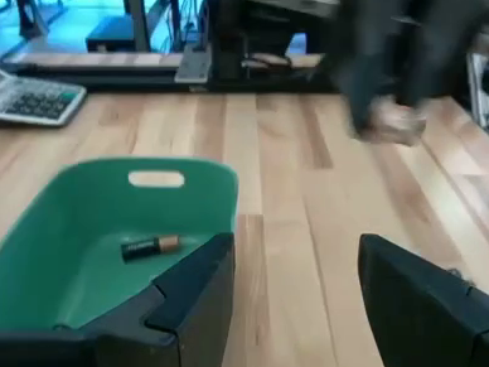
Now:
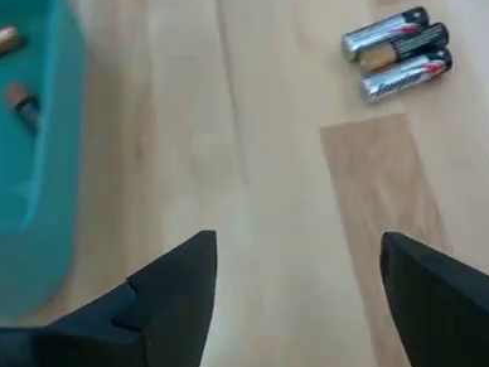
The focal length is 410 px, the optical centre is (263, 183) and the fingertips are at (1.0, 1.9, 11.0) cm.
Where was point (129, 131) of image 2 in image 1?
[250, 321]
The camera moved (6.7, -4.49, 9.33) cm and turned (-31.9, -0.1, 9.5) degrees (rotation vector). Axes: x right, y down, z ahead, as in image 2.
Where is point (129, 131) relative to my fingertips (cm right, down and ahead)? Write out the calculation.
Same point in image 1: (250, 321)
Lens distortion: small
With the camera's turn undone = (250, 321) rotated by (31.9, 0.1, -9.5) degrees = (254, 87)
Parallax in x = 254 - 129 = 125 px
Pixels from centre = 254 - 263 = -9 px
Depth = (focal length * move right - pixels from centre * move ahead) / parallax = (410 * 6.7 - (-9) * 9.33) / 125 = (2747 - (-83.97)) / 125 = 2830.97 / 125 = 22.6 cm
Right of the camera = (x - centre x) * depth / focal length = (129 - 263) * 22.6 / 410 = -7.4 cm
Down from the camera = (y - centre y) * depth / focal length = (131 - 183) * 22.6 / 410 = -2.9 cm
From the fingertips = (right, down, depth) - fingertips = (-7.4, -2.9, 22.6) - (1.0, 1.9, 11.0) = (-8.4, -4.8, 11.6) cm
If I closed now, would that point be between the fingertips? no
